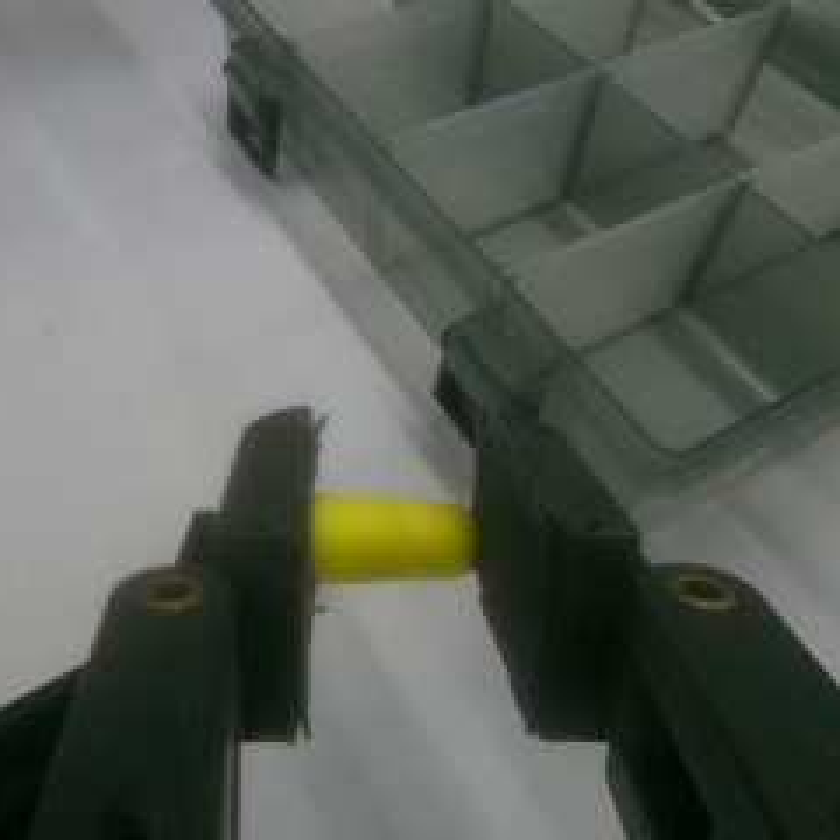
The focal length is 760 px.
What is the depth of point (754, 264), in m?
0.17
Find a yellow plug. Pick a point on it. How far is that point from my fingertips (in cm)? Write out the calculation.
Where the fingertips would meet: pixel (388, 465), depth ≈ 11.2 cm
Yellow plug: pixel (393, 537), depth ≈ 9.5 cm
Ahead = object depth - fingertip depth = 9.5 - 11.2 = -1.7 cm
Right of the fingertips ≈ -0.1 cm
Down from the fingertips ≈ 0.8 cm
Straight-line distance = √(ahead² + right² + down²) = √((-1.7)² + (-0.1)² + 0.8²) = 1.9 cm
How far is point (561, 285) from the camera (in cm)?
15.9
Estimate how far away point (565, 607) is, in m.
0.07
